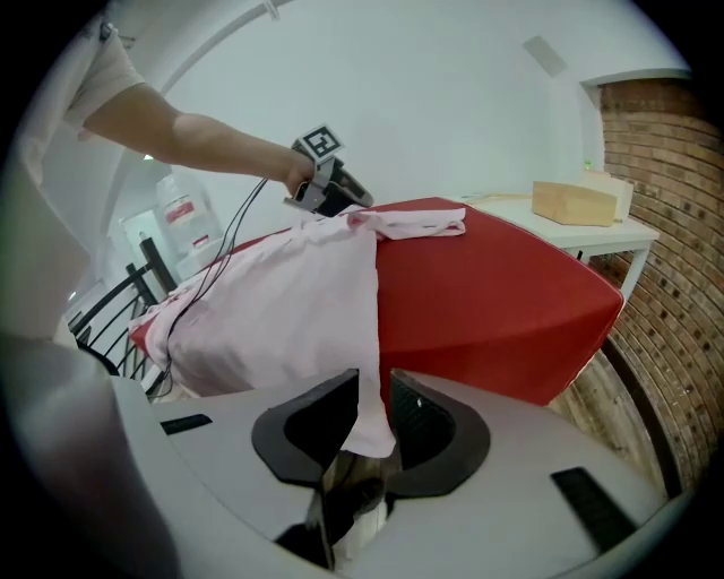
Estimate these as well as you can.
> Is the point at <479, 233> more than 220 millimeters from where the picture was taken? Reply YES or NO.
YES.
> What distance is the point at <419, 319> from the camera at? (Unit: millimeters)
Roughly 147 millimeters.
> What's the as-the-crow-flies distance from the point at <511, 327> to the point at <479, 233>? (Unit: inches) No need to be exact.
Roughly 9 inches.
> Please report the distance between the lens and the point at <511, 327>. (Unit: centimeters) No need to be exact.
Roughly 11 centimeters.
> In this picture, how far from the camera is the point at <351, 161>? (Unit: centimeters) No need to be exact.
Roughly 67 centimeters.
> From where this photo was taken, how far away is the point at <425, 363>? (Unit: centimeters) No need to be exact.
Roughly 13 centimeters.
